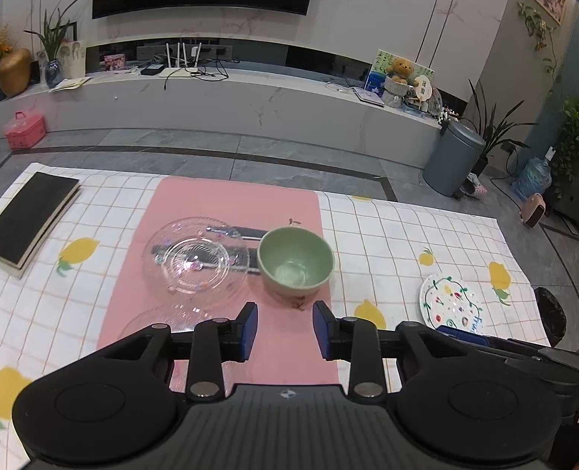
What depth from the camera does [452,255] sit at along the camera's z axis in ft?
1.61

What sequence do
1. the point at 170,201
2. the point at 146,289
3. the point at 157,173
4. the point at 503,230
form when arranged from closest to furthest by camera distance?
the point at 146,289
the point at 170,201
the point at 157,173
the point at 503,230

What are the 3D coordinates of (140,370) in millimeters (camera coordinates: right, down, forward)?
(-40, 36, 61)

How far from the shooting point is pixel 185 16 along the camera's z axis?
1.10 metres

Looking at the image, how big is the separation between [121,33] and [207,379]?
1900 mm

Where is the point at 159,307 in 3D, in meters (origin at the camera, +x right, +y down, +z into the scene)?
(-0.165, 0.091, 0.318)

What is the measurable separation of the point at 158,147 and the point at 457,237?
1344 mm

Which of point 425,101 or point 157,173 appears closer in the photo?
point 157,173

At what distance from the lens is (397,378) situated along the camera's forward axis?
1.011 feet

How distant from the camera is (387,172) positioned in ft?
4.88

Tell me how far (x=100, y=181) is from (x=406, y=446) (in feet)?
1.93

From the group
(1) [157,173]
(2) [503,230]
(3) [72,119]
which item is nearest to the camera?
(1) [157,173]

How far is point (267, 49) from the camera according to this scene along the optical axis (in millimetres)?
1342

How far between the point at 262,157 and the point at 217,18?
86.4 centimetres

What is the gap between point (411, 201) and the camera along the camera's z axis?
4.354 feet

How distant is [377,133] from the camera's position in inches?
56.79

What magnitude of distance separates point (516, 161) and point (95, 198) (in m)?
2.74

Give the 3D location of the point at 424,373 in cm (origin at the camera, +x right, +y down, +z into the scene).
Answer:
(3.5, 3.6, 6.1)

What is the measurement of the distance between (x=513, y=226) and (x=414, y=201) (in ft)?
3.00

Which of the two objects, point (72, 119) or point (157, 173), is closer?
point (157, 173)

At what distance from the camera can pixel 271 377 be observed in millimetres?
289

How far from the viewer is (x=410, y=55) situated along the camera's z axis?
129.5cm
